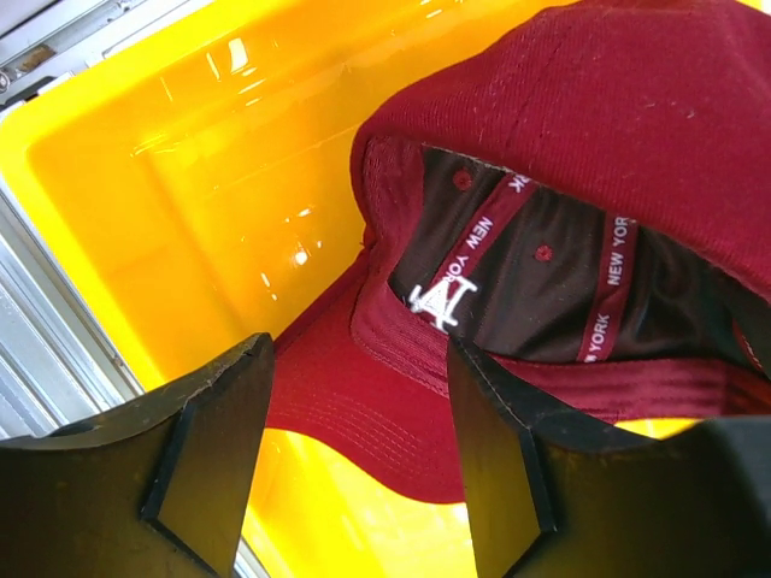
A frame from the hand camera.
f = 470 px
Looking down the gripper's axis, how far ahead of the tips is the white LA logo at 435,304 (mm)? 54
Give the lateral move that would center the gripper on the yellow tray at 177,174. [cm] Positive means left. 8.9
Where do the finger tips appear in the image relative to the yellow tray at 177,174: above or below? below
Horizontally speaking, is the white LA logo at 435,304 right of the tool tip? yes
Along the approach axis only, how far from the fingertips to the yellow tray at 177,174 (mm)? 102
